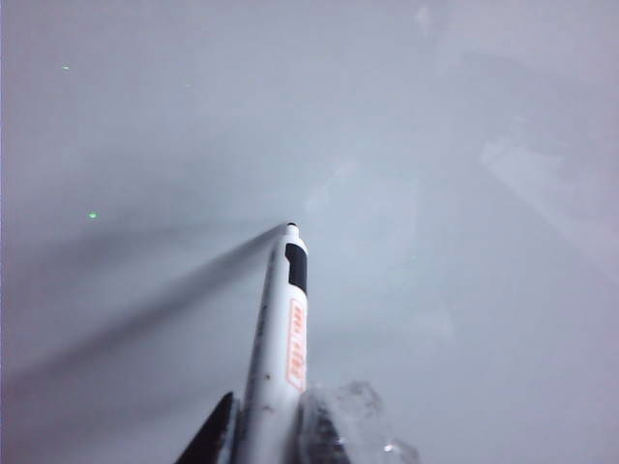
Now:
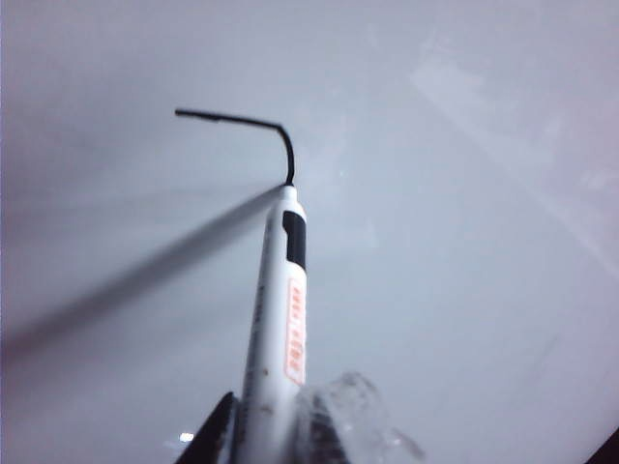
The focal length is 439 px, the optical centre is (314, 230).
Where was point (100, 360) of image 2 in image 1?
hidden
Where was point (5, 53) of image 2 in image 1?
[176, 192]
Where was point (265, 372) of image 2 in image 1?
moved
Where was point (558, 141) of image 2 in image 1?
out of view
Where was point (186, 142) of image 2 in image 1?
hidden
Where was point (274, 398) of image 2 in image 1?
moved
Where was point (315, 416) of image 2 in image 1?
on the gripper
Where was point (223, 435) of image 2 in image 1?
on the gripper
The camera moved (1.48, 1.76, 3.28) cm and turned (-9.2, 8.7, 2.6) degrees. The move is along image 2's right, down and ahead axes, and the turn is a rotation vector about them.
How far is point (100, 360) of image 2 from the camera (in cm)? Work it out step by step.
In image 1: hidden, so can't triangulate
Depth by eye ≈ 23.5 cm
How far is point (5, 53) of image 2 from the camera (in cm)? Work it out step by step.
In image 1: (176, 192)
Lens distortion: small
With the camera's turn undone = (176, 192) rotated by (9.2, -8.7, -2.6) degrees = (90, 123)
Shift in x = 90 − 5 = 85 px
Pixels from centre = 90 − 314 = -224 px
Depth = (focal length × move right − pixels from centre × move ahead) / shift = (439 × 1.48 − (-224) × 3.28) / 85 = (649.72 − (-734.72)) / 85 = 1384.44 / 85 = 16.3 cm
